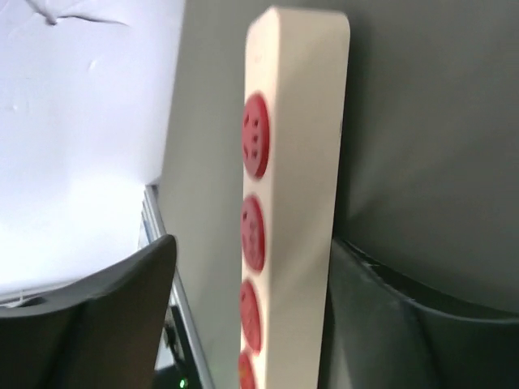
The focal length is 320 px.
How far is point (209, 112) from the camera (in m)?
0.264
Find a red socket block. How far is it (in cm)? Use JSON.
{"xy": [255, 126], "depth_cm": 12.8}
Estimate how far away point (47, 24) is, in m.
0.318
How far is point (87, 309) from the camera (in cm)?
7.0
